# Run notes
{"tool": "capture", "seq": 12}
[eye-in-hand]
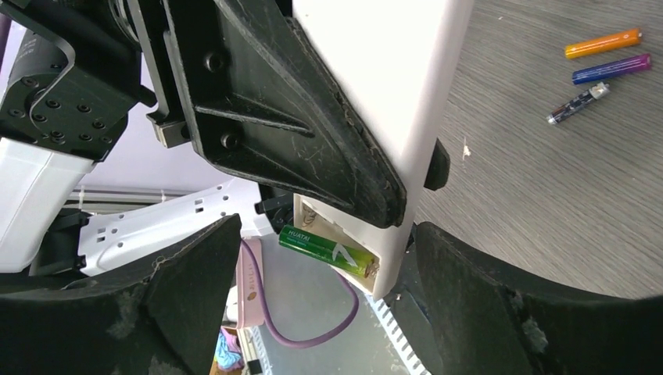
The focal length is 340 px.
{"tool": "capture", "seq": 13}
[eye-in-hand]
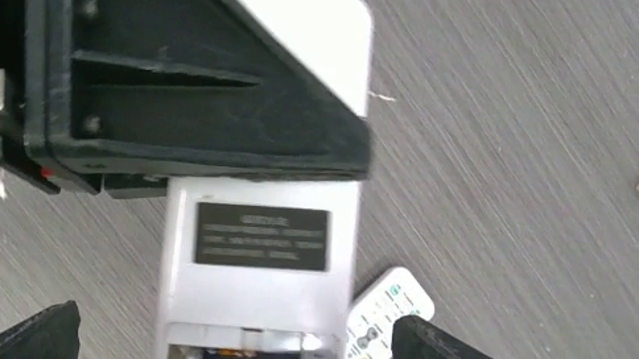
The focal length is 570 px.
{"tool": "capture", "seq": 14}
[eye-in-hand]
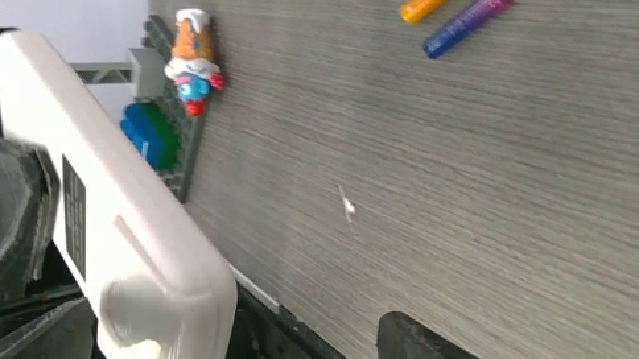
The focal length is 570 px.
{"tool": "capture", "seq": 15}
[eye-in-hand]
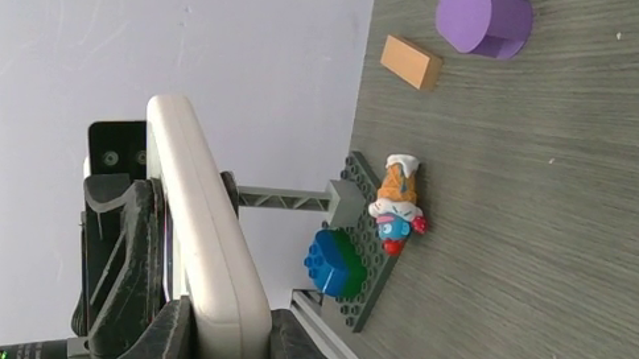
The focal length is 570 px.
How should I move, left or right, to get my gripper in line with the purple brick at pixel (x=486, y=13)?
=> Right
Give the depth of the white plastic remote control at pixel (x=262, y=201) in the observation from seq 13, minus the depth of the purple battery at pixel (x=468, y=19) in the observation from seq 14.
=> -8.6 centimetres
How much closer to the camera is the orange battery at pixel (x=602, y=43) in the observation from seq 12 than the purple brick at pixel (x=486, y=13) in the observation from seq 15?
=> 11.0 centimetres
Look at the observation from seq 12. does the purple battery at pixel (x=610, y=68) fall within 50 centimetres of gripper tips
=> Yes
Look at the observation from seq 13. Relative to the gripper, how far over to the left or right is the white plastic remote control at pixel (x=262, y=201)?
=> Right by 0.8 centimetres
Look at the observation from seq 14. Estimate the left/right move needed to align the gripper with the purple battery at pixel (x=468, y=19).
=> Right by 9.9 centimetres
